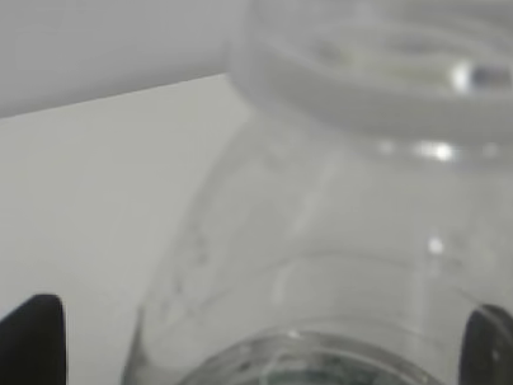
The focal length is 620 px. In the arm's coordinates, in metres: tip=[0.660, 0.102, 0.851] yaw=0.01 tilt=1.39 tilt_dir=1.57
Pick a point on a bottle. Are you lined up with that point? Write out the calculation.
Bottle: at (386, 258)
Spot straight below the gripper: below the image
Gap right in the image: about 0.054 m
Gap up in the image: about 0.119 m
Image right, in the arm's axes = (cos(yaw), sin(yaw)) = (cos(0.01), sin(0.01)) = (1.000, 0.010)
Image up, in the arm's axes = (-sin(yaw), cos(yaw)) = (-0.010, 1.000)
Move = gap right * image right + gap up * image up = 0.054 * (1.000, 0.010) + 0.119 * (-0.010, 1.000) = (0.053, 0.120) m
New position = tip + move = (0.660, 0.102) + (0.053, 0.120) = (0.713, 0.222) m
Length of the move = sqrt(0.053^2 + 0.120^2) = 0.131 m
Lined up (within 0.02 m)? 0.131 >= 0.02, so no
